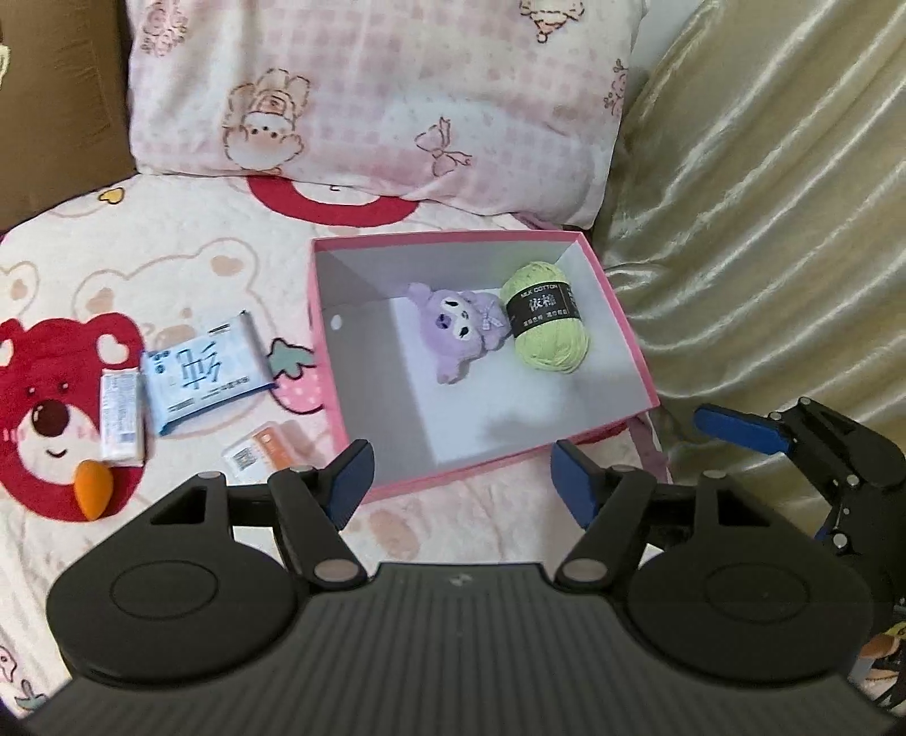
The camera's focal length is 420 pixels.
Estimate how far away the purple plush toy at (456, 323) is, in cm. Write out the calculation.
Real size ≈ 9.1 cm
Endpoints: (422, 336), (502, 308)
Apparent size = sqrt((502 - 422)^2 + (336 - 308)^2) = 85 px
Depth = focal length * real size / apparent size = 420 * 9.1 / 85 = 45.0 cm
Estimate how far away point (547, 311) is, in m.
0.42
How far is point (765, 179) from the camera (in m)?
0.53
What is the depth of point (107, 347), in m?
0.32
